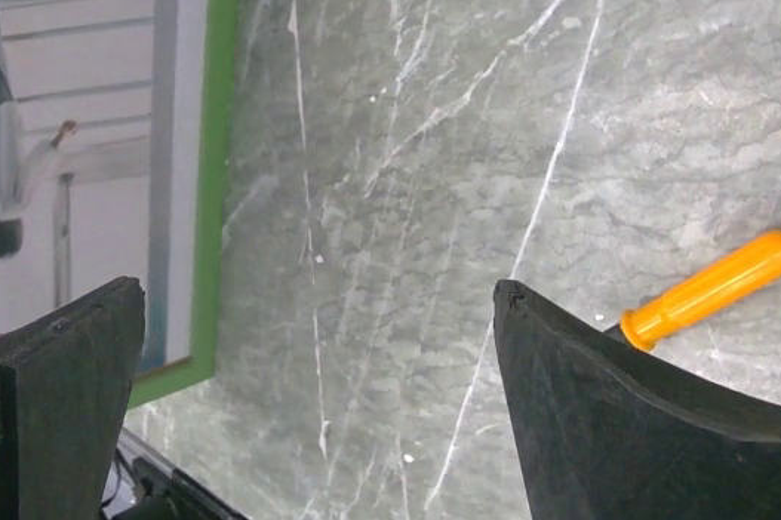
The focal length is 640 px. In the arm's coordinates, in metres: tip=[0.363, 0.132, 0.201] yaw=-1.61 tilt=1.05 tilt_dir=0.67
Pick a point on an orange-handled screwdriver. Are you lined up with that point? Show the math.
Orange-handled screwdriver: pixel (762, 261)
Where the gripper would land if lowered vertically: (665, 209)
Offset right in the picture ≈ 0.041 m
Offset up in the picture ≈ -0.013 m
Picture right, in the arm's axes = (cos(yaw), sin(yaw)) = (cos(-1.61), sin(-1.61)) = (-0.039, -0.999)
Picture up, in the arm's axes = (-sin(yaw), cos(yaw)) = (0.999, -0.039)
Move = offset right × picture right + offset up × picture up = 0.041 × (-0.039, -0.999) + (-0.013) × (0.999, -0.039) = (-0.015, -0.040) m
Target = tip + move = (0.363, 0.132) + (-0.015, -0.040) = (0.348, 0.092) m
Length of the move = √((-0.015)² + (-0.040)²) = 0.043 m
Lined up (within 0.02 m)? 0.043 ≥ 0.02, so no
